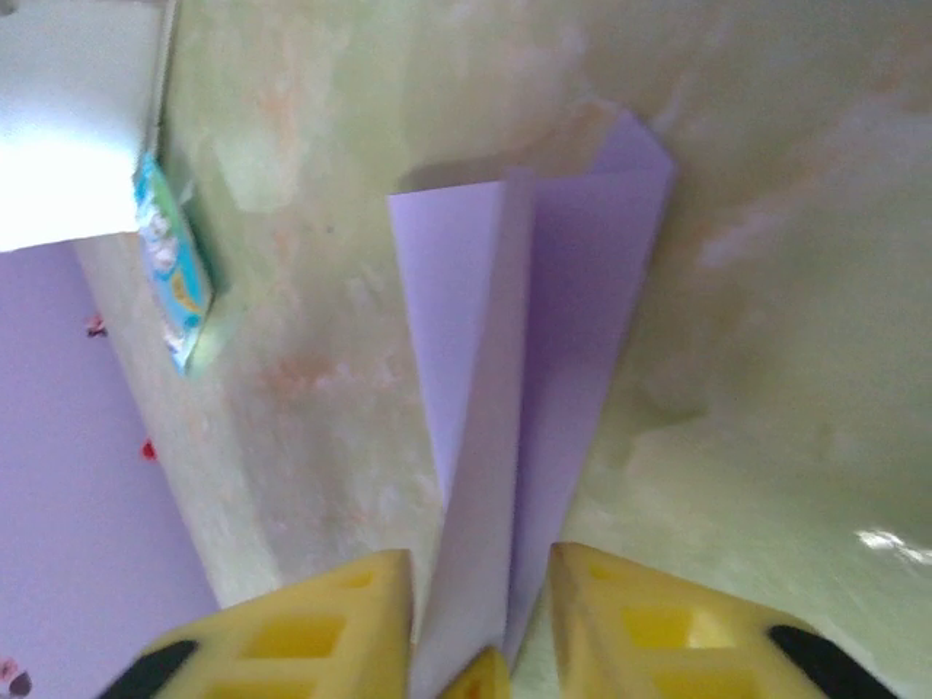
lateral delta fingertips to the teal packet
Round it.
=> Left 6 in
Suppose you drive the end effector forward by 0.7 in. Would you still come up short of the paper at (568, 243)?
=> Yes
Vertically, in the gripper's view, how far is the paper at (568, 243) from the jaws' center line? Round it.
=> Up 2 in
Distance of the teal packet from the lens? Round it.
=> About 11 in
